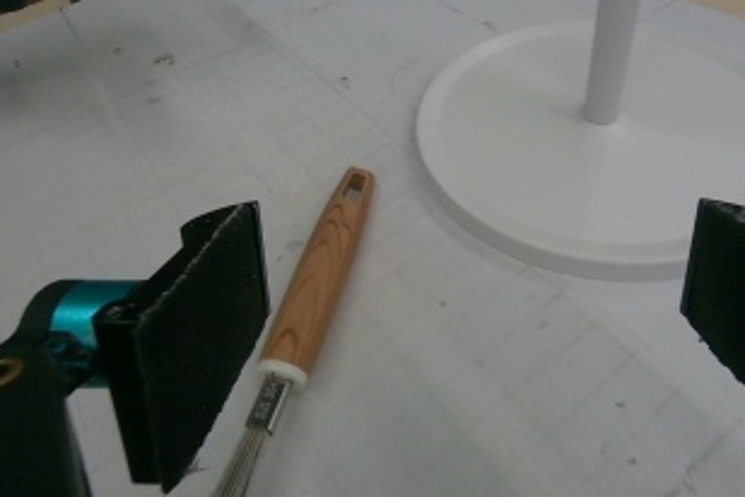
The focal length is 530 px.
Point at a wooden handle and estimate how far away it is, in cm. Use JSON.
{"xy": [304, 317], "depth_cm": 21.3}
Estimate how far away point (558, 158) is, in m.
0.267
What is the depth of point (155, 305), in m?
0.065
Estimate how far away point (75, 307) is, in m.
0.072
